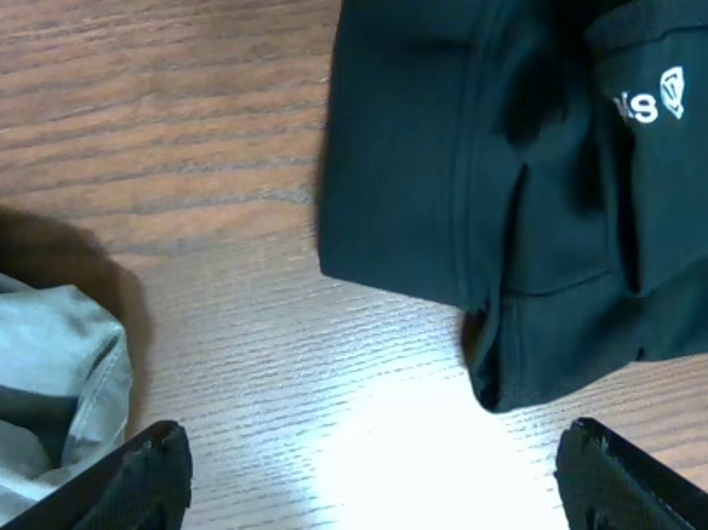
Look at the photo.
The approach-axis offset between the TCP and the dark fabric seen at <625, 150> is 13 centimeters.
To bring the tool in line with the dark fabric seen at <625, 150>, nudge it right.
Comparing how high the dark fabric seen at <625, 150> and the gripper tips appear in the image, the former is higher.
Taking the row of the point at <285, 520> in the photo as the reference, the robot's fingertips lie above it.
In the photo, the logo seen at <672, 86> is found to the right of the gripper.
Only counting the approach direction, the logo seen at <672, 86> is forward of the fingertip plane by 13 centimeters.
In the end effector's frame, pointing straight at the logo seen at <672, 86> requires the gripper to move up.
